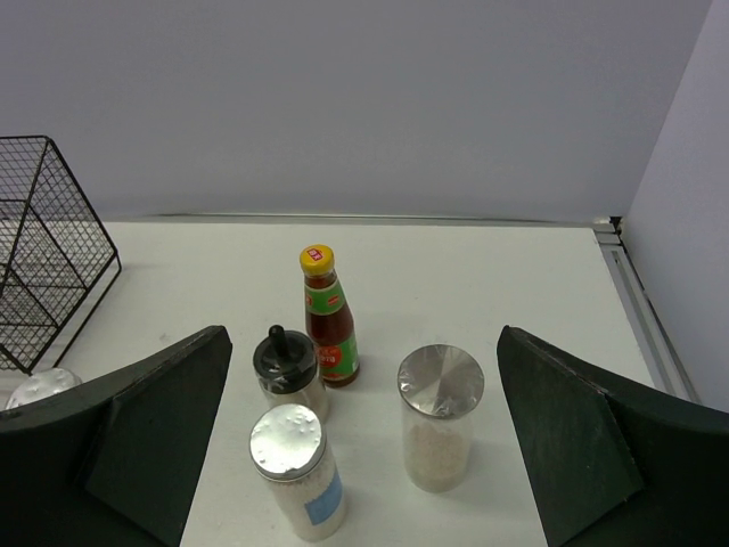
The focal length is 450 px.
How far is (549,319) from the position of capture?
58.1 cm

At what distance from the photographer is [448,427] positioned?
0.347 metres

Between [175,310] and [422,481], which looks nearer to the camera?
[422,481]

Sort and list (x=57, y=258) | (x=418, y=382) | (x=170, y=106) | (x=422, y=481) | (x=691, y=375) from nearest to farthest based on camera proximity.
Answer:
1. (x=418, y=382)
2. (x=422, y=481)
3. (x=691, y=375)
4. (x=170, y=106)
5. (x=57, y=258)

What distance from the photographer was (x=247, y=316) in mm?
628

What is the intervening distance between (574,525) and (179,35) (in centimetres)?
71.7

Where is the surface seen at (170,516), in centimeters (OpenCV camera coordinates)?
(-4.6, 5.9, 10.6)

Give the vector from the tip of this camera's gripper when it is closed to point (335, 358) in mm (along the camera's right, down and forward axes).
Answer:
(-28, 74, 345)

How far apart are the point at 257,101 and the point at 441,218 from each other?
351mm

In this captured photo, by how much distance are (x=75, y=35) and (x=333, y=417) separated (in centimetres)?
64.8

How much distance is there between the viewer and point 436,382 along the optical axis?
0.352 m

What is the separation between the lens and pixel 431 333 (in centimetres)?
58.0

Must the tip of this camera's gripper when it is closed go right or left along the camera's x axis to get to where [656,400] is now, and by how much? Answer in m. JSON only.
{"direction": "right", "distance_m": 0.054}

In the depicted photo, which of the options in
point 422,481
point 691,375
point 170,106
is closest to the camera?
point 422,481

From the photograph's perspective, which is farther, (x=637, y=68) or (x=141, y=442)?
(x=637, y=68)

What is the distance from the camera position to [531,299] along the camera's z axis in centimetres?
61.0

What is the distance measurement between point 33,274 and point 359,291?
1.787 ft

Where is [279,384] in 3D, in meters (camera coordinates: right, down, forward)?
(-0.076, 0.106, 0.424)

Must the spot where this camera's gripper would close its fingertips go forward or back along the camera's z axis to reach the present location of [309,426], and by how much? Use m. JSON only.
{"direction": "forward", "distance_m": 0.190}

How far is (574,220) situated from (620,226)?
73 millimetres

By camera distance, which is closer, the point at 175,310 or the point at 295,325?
the point at 295,325

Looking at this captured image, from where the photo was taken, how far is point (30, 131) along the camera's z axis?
2.530ft

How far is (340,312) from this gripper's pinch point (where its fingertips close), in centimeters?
31.2

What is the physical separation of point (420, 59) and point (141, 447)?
615mm

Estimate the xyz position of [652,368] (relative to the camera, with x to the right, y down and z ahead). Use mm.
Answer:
(345, 114, 525)

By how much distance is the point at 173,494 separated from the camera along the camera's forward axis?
0.108 meters

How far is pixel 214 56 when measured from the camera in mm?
635
